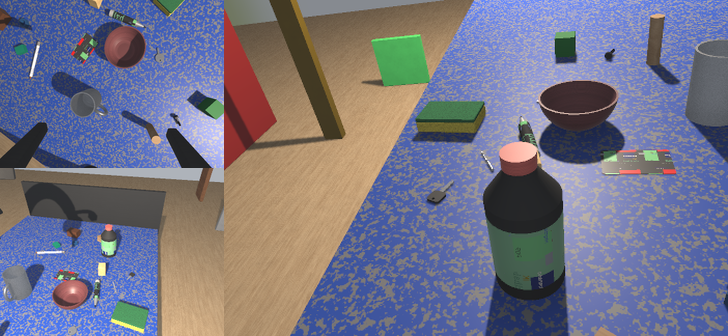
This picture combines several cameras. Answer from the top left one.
The card located at (84, 48) and the mug located at (86, 103) sit about eighteen centimetres from each other.
Seen from the camera, the cylinder located at (153, 133) lies at a depth of thirty-three centimetres.
The 3D distance between the marker located at (125, 18) and the key located at (159, 56) comes to fifteen centimetres.
distance from the bowl located at (125, 47) to the block located at (212, 107) is roughly thirty centimetres
A straight line from the bolt located at (176, 118) to the cylinder located at (153, 133) would be ten centimetres long.
Looking through the camera, the block located at (212, 107) is about thirty-five centimetres away.
Straight-line distance, the spot at (26, 118) to the spot at (55, 85): seventeen centimetres.
distance from the spot at (200, 147) to the spot at (76, 91) is roughly forty-four centimetres
